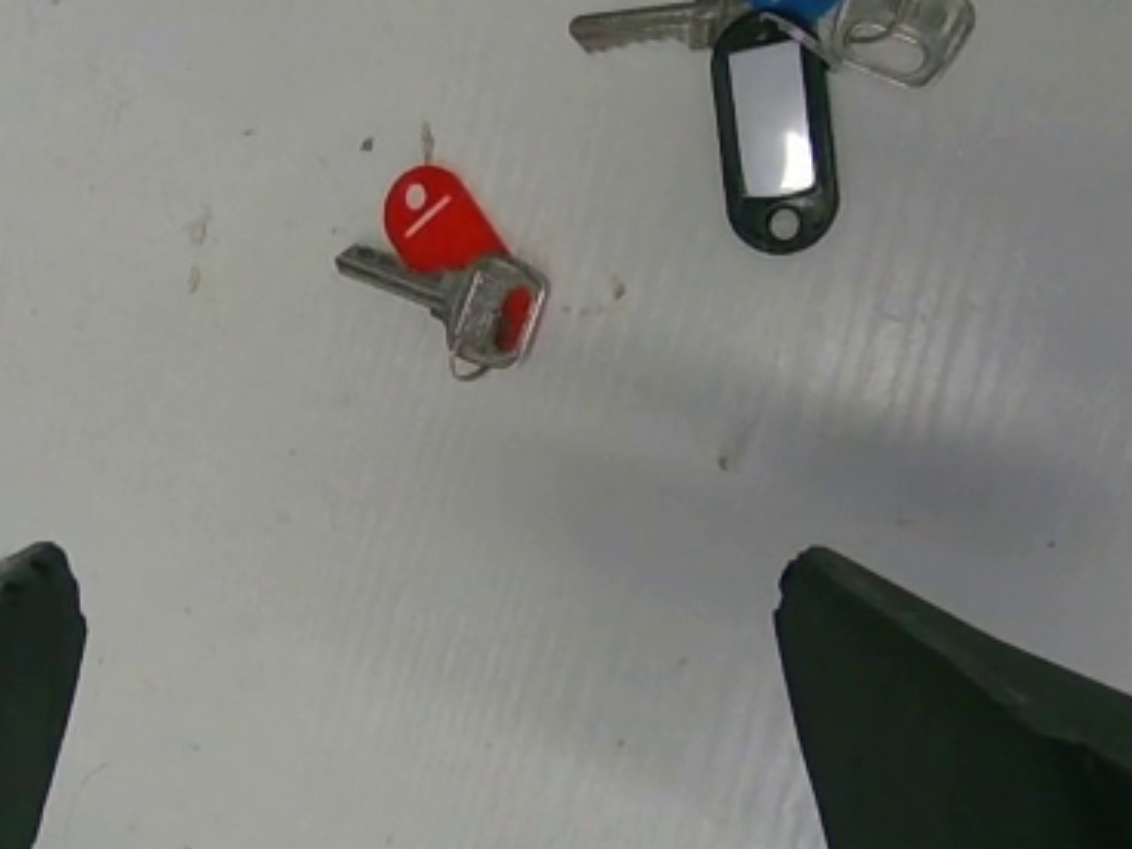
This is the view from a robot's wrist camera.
The black-tagged key seen at (776, 118) would end up on which side, left or right, if the picture were turned through 360°?
Right

A point further along the ray from the black-tagged key seen at (776, 118) past the red-tagged key seen at (432, 219) lies on which side of the red-tagged key seen at (432, 219), right or left?
Left

